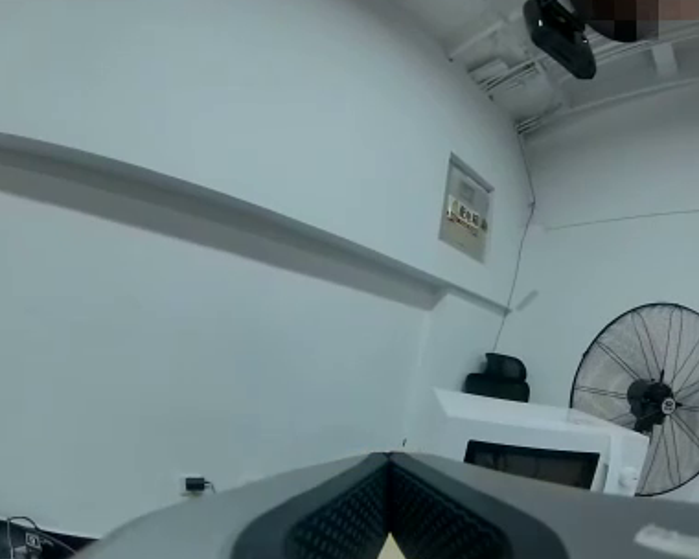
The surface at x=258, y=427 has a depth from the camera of 1.011 meters.
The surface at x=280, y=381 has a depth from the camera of 1.080 meters.
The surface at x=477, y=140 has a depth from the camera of 1.629 meters.
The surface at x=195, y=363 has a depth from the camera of 0.937 meters.
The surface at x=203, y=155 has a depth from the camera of 0.872 meters.
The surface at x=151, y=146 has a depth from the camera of 0.792 meters.
